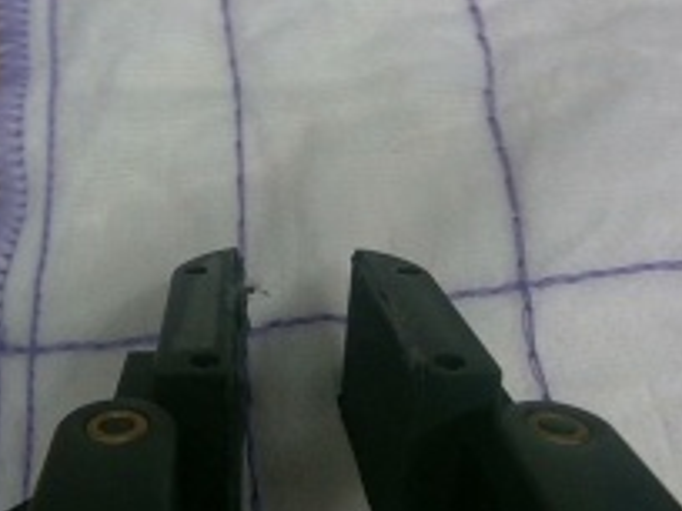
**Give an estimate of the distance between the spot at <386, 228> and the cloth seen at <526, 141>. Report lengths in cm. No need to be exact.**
3

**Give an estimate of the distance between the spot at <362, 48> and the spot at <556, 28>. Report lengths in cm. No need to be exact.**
4

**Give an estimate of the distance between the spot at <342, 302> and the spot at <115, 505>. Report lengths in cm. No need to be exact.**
7

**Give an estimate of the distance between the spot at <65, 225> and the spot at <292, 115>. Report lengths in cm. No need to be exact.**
4

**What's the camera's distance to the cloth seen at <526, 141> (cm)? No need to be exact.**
13

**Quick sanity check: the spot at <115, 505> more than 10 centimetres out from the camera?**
no

